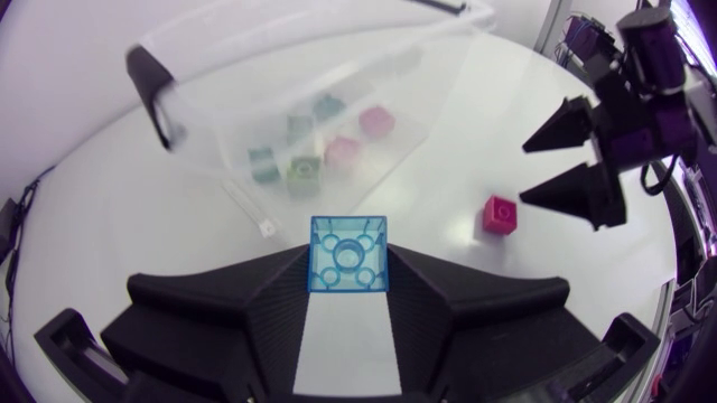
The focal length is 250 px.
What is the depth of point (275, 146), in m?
0.07
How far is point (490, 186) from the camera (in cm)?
26.7
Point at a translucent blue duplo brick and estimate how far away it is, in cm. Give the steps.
Pixel: (348, 254)
Edges: (348, 216), (348, 292)
Apparent span = 292 - 216 = 76 px
Real span: about 3.2 cm
Distance from the camera = focal length * real span / apparent span = 250 * 3.2 / 76 = 10.5 cm
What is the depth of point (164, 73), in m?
0.07
